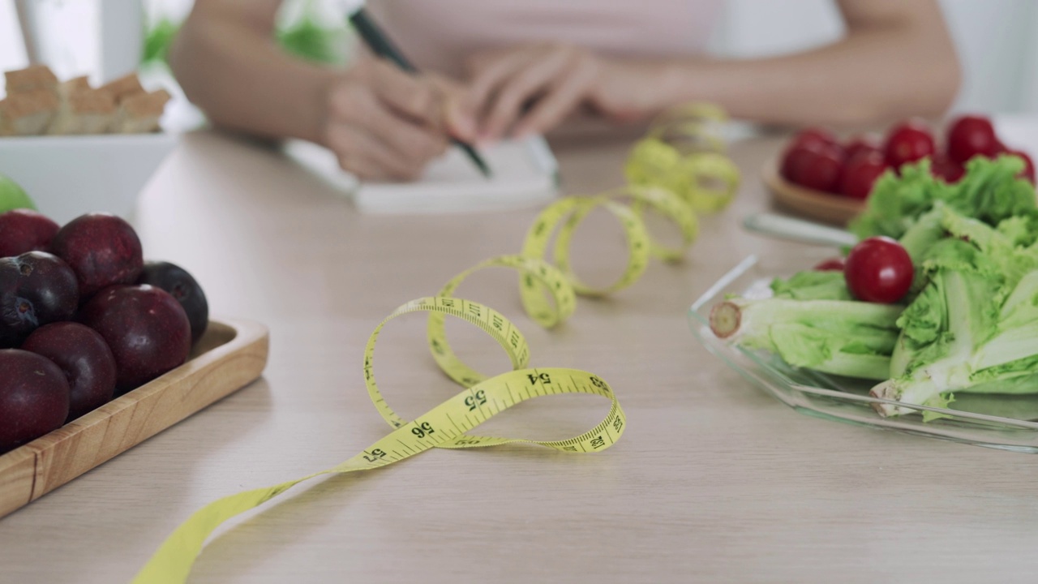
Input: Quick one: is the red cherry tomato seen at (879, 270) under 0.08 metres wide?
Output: Yes
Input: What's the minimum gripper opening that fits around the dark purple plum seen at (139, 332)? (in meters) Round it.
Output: 0.05 metres
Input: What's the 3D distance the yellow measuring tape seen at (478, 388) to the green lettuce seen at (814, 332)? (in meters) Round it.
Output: 0.18 metres
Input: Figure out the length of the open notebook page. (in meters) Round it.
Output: 0.23 metres
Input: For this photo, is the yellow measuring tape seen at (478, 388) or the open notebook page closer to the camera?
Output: The yellow measuring tape
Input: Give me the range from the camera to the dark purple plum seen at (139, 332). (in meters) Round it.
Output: 0.64 metres
